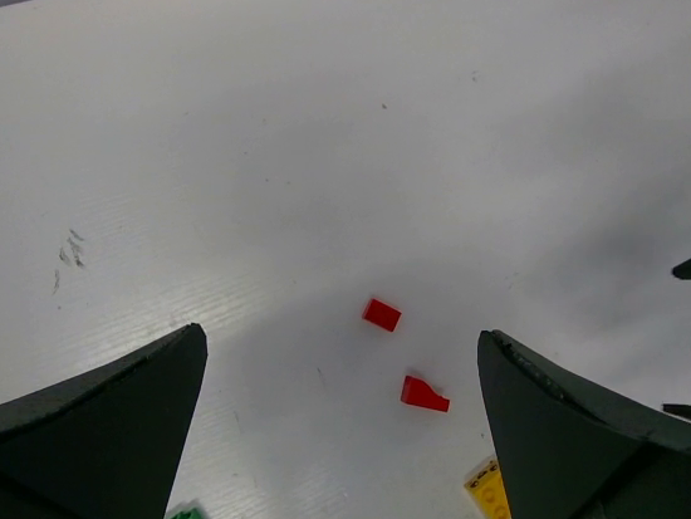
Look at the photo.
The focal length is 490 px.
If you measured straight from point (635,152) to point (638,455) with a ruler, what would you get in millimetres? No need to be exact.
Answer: Approx. 430 mm.
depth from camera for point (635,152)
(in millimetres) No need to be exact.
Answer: Approx. 418 mm.
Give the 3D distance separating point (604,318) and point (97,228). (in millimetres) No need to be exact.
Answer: Approx. 391 mm.
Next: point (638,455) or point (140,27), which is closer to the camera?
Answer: Point (638,455).
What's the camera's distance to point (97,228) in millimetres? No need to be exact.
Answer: Approx. 336 mm.
